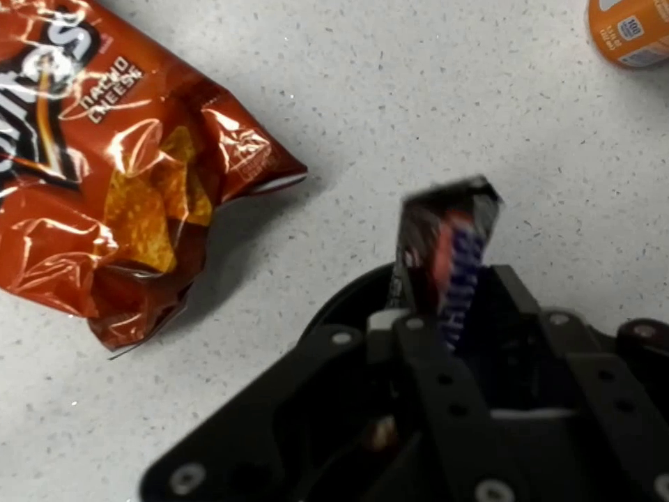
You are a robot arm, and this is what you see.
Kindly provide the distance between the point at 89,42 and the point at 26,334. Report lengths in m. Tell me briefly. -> Roughly 0.125 m.
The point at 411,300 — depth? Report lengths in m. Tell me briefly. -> Approximately 0.146 m.
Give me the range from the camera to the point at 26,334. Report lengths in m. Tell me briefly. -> Depth: 0.228 m.
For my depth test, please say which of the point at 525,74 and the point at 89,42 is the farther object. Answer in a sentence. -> The point at 525,74 is more distant.
